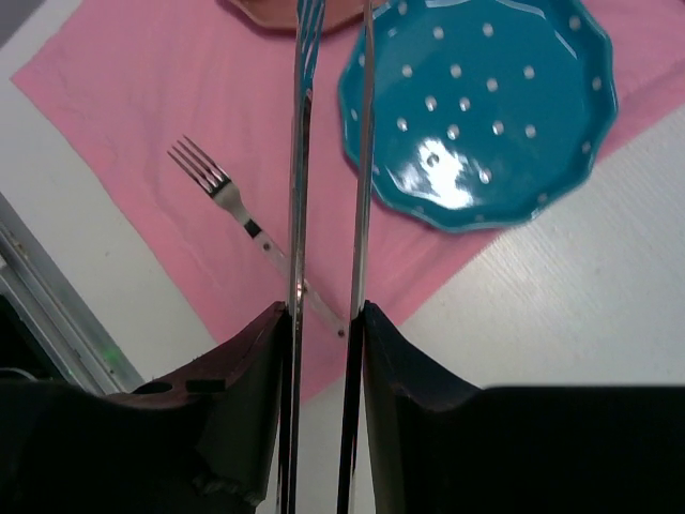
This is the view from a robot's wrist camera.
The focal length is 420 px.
Query: Would the pink cloth mat located at <128, 86> be more than 800 mm from the camera in this shot?
a. No
b. Yes
Result: a
Query: From the camera, how far is the blue white-dotted plate located at <482, 107>?
a. 185 mm
b. 316 mm
Result: b
Query: How far does point <483, 49> lie from the point of view of this shot?
a. 314 mm
b. 593 mm
Result: a
Query: Compute the depth of the steel fork located at <230, 193> in camera coordinates.
a. 351 mm
b. 196 mm
Result: a
